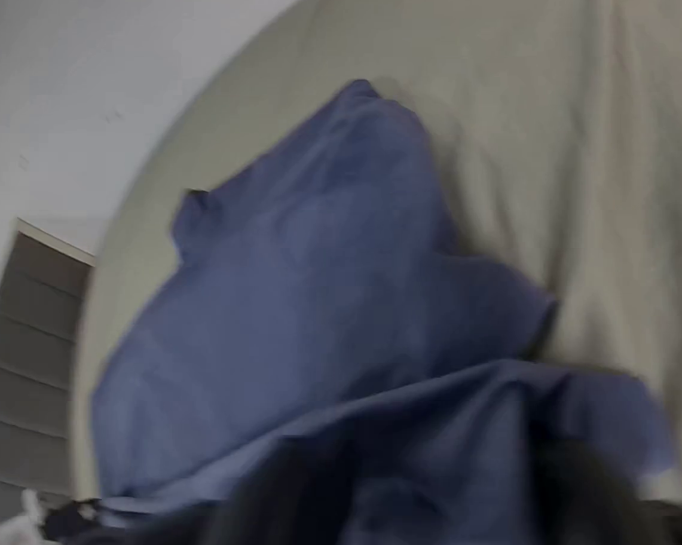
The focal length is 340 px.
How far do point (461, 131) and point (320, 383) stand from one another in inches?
5.48

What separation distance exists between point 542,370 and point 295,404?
0.12 metres

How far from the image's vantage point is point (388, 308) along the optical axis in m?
0.14

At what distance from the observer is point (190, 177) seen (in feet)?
1.38

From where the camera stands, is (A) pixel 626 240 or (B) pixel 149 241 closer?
(A) pixel 626 240

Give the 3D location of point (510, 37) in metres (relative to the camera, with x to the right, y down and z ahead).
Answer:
(0.094, -0.150, 0.160)

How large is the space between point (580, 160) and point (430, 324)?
91 mm

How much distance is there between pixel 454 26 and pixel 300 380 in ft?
0.84

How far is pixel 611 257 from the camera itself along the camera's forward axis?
89mm

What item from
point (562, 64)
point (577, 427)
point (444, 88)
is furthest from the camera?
point (444, 88)

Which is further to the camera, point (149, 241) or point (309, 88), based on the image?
point (149, 241)

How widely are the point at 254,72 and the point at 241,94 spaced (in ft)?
0.17

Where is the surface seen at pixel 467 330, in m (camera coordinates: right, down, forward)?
(0.044, 0.021, 0.113)

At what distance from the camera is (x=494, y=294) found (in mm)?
111

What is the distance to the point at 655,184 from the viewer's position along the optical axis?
84mm

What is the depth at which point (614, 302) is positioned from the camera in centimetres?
8.4

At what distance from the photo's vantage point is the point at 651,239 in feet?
0.26

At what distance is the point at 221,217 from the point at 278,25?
52.3cm

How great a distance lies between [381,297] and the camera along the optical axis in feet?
0.47

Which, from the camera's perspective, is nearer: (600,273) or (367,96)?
(600,273)

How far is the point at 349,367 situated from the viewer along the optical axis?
142mm

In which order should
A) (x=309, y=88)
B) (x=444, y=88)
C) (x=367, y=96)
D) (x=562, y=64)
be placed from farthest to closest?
(x=309, y=88), (x=367, y=96), (x=444, y=88), (x=562, y=64)

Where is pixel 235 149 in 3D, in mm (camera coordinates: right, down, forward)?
(-116, -128, 342)
